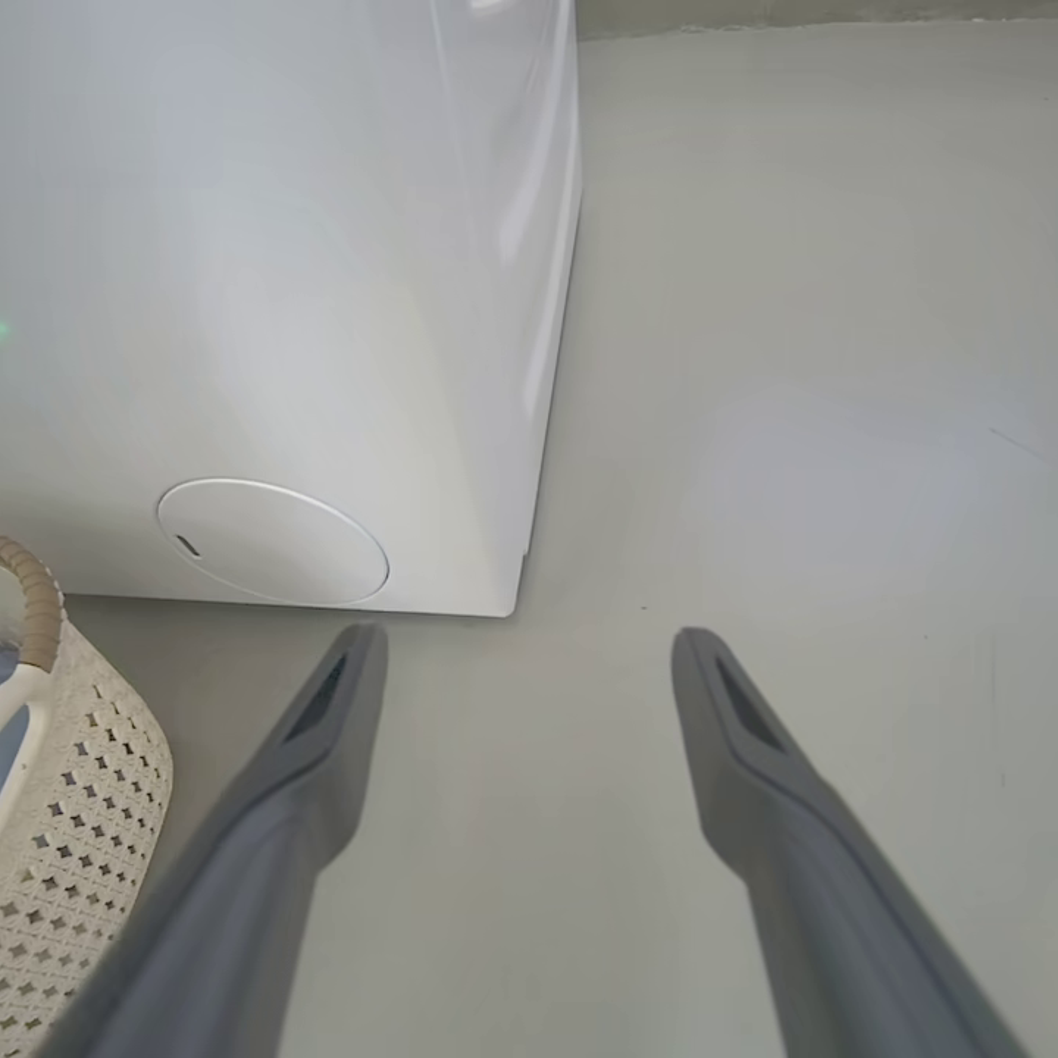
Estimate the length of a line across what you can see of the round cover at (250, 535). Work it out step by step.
True span ≈ 10.3 cm
Edge pixels: (157, 504), (387, 581)
Apparent span = √((387 − 157)² + (581 − 504)²) = 243 px
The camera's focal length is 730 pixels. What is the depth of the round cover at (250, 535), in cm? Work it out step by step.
Depth = focal length × true span / apparent span = 730 × 10.3 / 243 = 30.9 cm
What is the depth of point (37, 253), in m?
0.201
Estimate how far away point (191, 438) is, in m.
0.264
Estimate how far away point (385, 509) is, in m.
0.284
